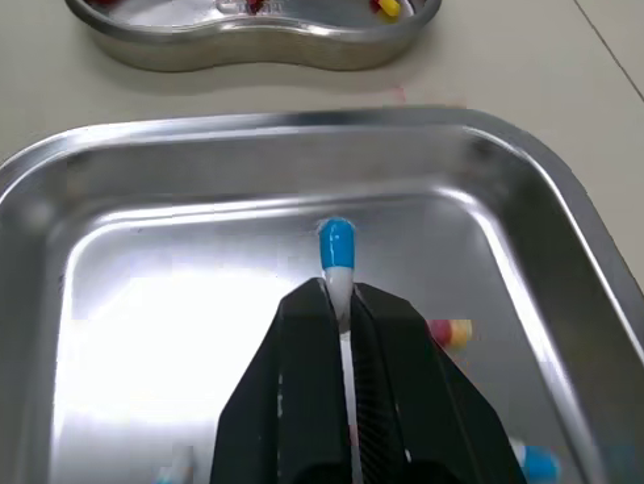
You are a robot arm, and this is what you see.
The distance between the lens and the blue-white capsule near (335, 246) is 10.6cm.
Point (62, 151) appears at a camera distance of 17.6cm.
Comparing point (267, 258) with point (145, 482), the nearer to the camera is point (145, 482).
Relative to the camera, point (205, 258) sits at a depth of 18.5cm.
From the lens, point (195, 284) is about 17.9cm away.
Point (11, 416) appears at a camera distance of 13.8cm.
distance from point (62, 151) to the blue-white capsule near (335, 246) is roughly 12.2cm
